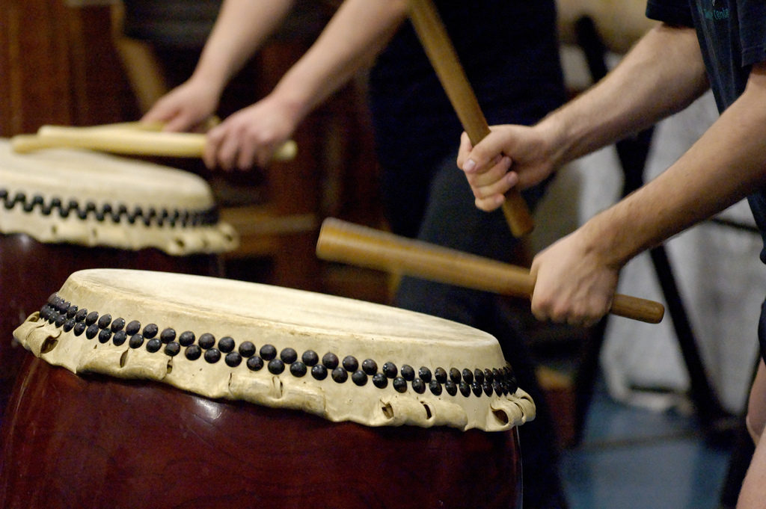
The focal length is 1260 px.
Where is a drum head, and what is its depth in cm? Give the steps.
Pixel: (279, 350)
Edge pixels: (34, 315), (528, 395)
Size in the image = √((528 - 34)² + (395 - 315)²) = 500 px
Physical size ≈ 49.5 cm
Depth = focal length · physical size / size in the image = 1260 · 49.5 / 500 = 124.7 cm
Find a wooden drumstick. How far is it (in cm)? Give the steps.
Pixel: (445, 266)
Edge pixels: (319, 235), (663, 312)
Size in the image = √((663 - 319)² + (312 - 235)²) = 353 px
Physical size ≈ 38.1 cm
Depth = focal length · physical size / size in the image = 1260 · 38.1 / 353 = 136.0 cm
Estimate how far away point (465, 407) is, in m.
1.268
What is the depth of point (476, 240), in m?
1.742
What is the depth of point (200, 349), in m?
1.217
